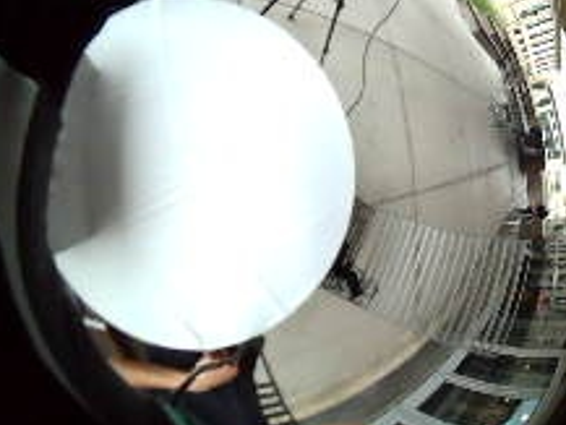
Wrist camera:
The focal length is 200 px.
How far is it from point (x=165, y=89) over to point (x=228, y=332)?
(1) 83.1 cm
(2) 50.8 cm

(2) 50.8 cm

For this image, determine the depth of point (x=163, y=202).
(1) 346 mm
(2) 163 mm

(1) 346 mm

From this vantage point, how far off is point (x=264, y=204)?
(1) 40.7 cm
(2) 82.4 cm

(1) 40.7 cm

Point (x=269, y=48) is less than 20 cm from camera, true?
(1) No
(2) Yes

(1) No

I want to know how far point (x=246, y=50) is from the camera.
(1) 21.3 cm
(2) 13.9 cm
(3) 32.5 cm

(3) 32.5 cm

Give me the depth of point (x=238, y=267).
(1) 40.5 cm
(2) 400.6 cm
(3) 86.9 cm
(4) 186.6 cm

(1) 40.5 cm

